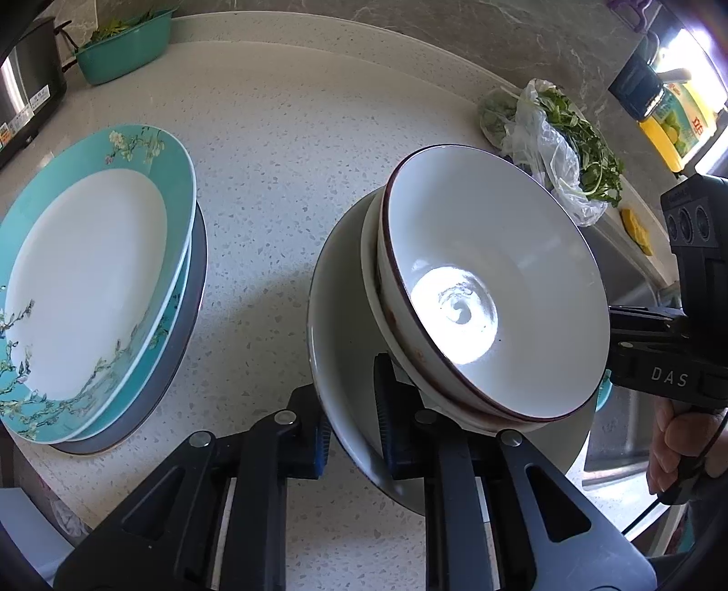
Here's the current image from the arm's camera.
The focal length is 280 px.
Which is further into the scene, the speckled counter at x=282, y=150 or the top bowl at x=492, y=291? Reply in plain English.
Of the speckled counter at x=282, y=150 and the top bowl at x=492, y=291, the more remote from the camera is the speckled counter.
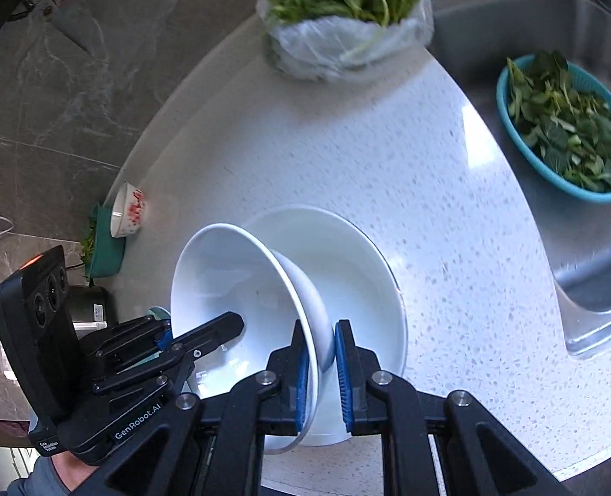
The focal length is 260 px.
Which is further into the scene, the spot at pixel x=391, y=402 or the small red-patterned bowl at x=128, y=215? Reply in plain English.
Of the spot at pixel x=391, y=402 and the small red-patterned bowl at x=128, y=215, the more remote from the camera is the small red-patterned bowl at x=128, y=215.
